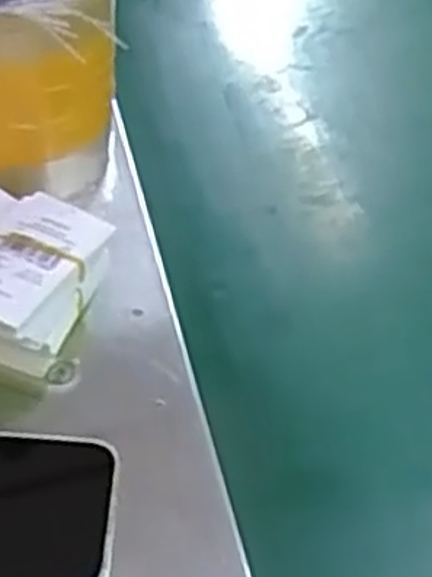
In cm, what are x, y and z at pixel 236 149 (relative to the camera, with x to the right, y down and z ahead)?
(1.2, -8.4, 60.9)

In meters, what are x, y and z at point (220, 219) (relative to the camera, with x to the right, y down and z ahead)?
(0.002, -0.039, 0.562)

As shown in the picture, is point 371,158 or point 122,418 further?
point 371,158

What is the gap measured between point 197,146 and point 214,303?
0.414 ft

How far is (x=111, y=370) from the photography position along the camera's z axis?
0.476 metres

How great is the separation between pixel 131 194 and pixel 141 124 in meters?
0.063

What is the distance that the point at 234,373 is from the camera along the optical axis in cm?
49.3

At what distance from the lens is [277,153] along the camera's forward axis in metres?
0.612

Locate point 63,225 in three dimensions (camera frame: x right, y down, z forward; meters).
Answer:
(-0.074, -0.030, 0.477)

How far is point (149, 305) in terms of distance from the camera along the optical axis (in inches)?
19.45

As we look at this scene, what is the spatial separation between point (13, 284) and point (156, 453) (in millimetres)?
101

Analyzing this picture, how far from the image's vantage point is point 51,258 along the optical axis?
460mm

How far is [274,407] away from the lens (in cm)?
48.5

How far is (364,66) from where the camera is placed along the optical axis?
0.680 m

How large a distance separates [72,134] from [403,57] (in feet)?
0.873

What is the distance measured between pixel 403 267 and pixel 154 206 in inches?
5.73

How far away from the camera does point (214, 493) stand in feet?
1.436

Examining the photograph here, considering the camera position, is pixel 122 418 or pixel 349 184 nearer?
pixel 122 418

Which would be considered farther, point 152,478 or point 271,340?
point 271,340

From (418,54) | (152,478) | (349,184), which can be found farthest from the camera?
(418,54)

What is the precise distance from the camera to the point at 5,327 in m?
0.436

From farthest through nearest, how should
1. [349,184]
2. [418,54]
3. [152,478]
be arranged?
[418,54] → [349,184] → [152,478]
